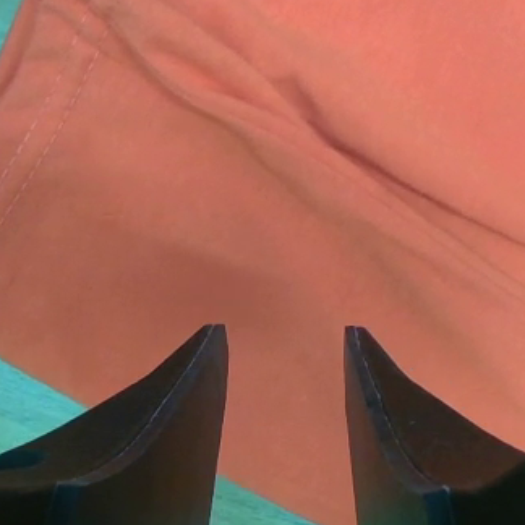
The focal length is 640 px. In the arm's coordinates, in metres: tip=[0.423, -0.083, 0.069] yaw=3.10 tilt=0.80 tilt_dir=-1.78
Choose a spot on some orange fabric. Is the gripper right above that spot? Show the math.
Orange fabric: at (452, 109)
Spot straight below the gripper: (263, 308)
Gap right in the image ≈ 0.060 m
Gap up in the image ≈ 0.062 m
Image right, in the arm's axes = (cos(yaw), sin(yaw)) = (cos(3.10), sin(3.10)) = (-0.999, 0.042)
Image up, in the arm's axes = (-sin(yaw), cos(yaw)) = (-0.042, -0.999)
Move = gap right × image right + gap up × image up = 0.060 × (-0.999, 0.042) + 0.062 × (-0.042, -0.999) = (-0.063, -0.059) m
Target = tip + move = (0.423, -0.083) + (-0.063, -0.059) = (0.360, -0.142) m
Length of the move = √((-0.063)² + (-0.059)²) = 0.086 m
Lined up (within 0.02 m)? 0.086 ≥ 0.02, so no
